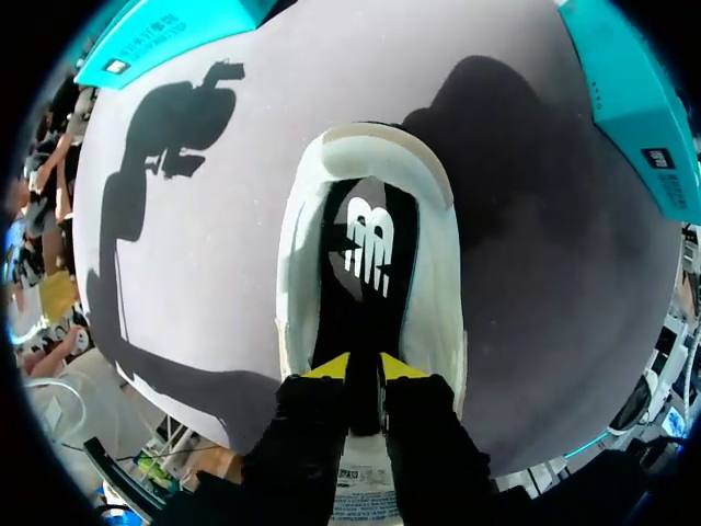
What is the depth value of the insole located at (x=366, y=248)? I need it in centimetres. 16.6
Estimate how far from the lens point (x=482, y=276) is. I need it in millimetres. 183
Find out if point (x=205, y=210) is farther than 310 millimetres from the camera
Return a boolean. False
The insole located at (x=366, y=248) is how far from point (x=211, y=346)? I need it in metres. 0.214
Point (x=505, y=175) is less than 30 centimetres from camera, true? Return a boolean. True
